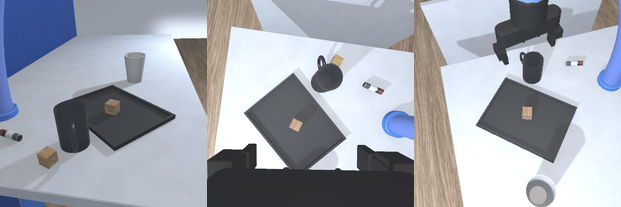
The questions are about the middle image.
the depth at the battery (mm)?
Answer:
The distance from the camera to the battery comes out to 444 millimeters.
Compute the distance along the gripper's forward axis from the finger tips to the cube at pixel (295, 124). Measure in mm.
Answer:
The forward distance from the fingertips along the tool axis to the cube at pixel (295, 124) is 283 millimeters.
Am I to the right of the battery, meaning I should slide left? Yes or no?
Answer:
No.
